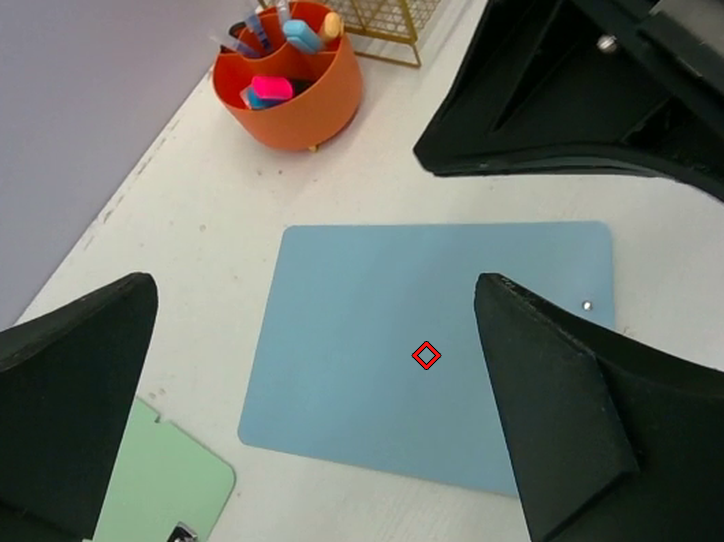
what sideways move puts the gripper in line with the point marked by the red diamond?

Right by 8.5 centimeters

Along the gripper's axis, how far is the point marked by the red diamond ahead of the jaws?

Around 11.9 centimeters

